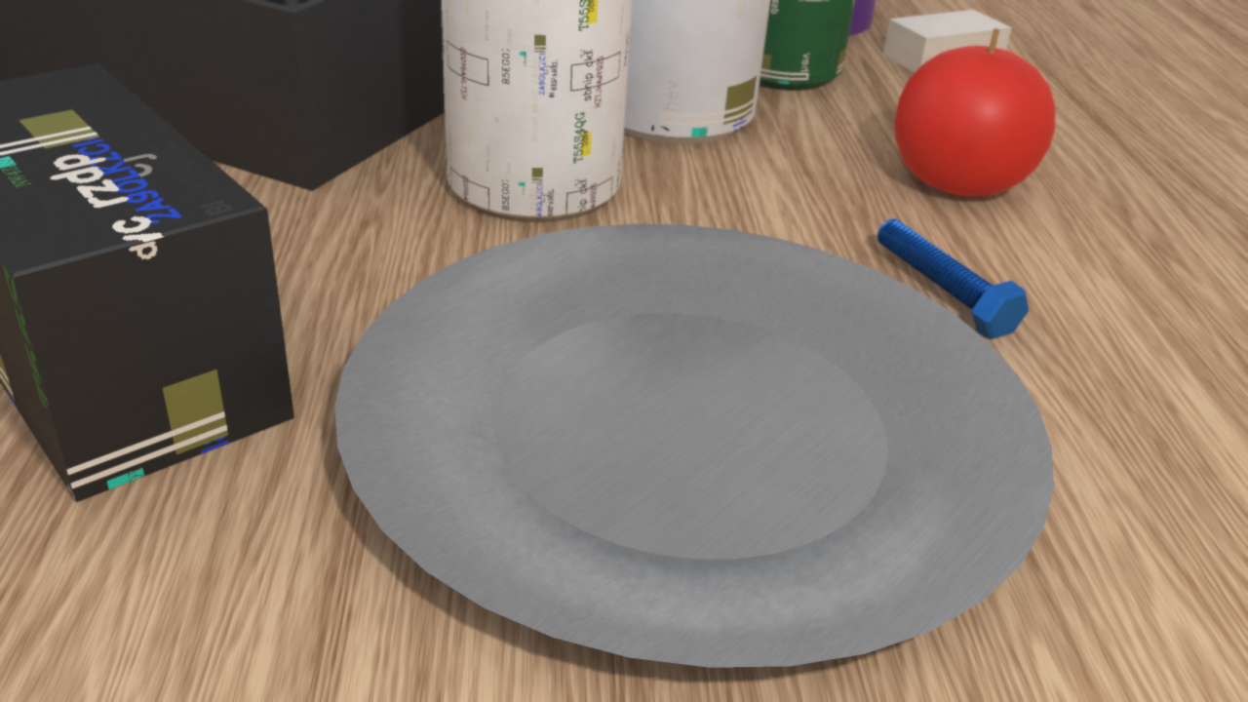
Question: What's the z-distance of the block at (x=939, y=35) from the camera? Answer in a sentence.
Answer: In this image, the depth of the block at (x=939, y=35) is roughly 0.625 m.

Question: dist the box at (x=129, y=286) to the bolt at (x=958, y=281)? Answer in a sentence.
Answer: Going straight from the box at (x=129, y=286) to the bolt at (x=958, y=281) covers 0.281 m.

Question: How far off is the surface at (x=923, y=50) from the block at (x=939, y=35)? Answer in a sentence.
Answer: The 3D distance between the block at (x=939, y=35) and the surface at (x=923, y=50) comes to 0.012 m.

Question: Which of these is closer to the viewer: the surface at (x=404, y=131) or the box at (x=129, y=286)? Answer in a sentence.
Answer: Between the box at (x=129, y=286) and the surface at (x=404, y=131), the nearer to the camera turns out to be the box at (x=129, y=286).

Question: How far off is the surface at (x=753, y=579) from the plate at (x=694, y=446)? Answer in a sentence.
Answer: In the real scene, the plate at (x=694, y=446) and the surface at (x=753, y=579) are separated by 0.060 m, point to point.

Question: Give me the depth of the bolt at (x=958, y=281). Answer in a sentence.
Answer: From the viewpoint of this photo, the bolt at (x=958, y=281) is 0.419 m away.

Question: Measured from the camera, is the surface at (x=22, y=71) farther than the plate at (x=694, y=446)? (yes/no)
Answer: yes

Question: Does the surface at (x=923, y=50) lie farther from the camera than the surface at (x=753, y=579)? (yes/no)
Answer: yes

